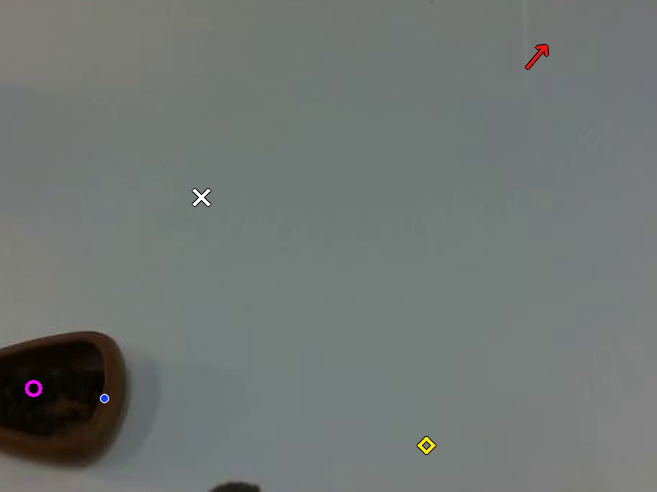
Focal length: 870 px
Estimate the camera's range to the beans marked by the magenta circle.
Approx. 46.0 cm

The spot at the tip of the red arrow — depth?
Approx. 67.8 cm

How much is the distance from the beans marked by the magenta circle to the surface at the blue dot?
Approx. 5.0 cm

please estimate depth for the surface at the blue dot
Approx. 43.5 cm

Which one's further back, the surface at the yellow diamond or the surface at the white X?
The surface at the white X

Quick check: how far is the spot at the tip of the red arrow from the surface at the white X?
Approx. 29.2 cm

